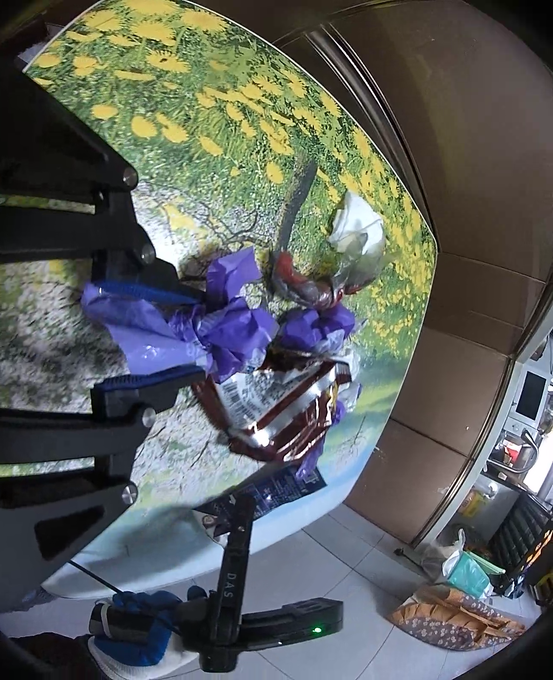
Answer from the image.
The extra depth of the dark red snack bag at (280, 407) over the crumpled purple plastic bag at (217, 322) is 7 cm.
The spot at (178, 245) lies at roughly 13 cm from the camera.
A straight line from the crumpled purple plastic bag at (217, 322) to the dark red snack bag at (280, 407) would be 10 cm long.
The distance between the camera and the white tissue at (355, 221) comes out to 20 cm.
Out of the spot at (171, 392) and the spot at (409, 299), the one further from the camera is the spot at (409, 299).
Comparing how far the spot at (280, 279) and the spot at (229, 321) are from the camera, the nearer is the spot at (229, 321).
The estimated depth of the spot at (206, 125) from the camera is 11 cm.
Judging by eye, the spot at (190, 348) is 10 cm from the camera.
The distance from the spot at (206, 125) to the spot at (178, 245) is 8 cm.
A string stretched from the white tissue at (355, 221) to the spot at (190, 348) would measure 18 cm.
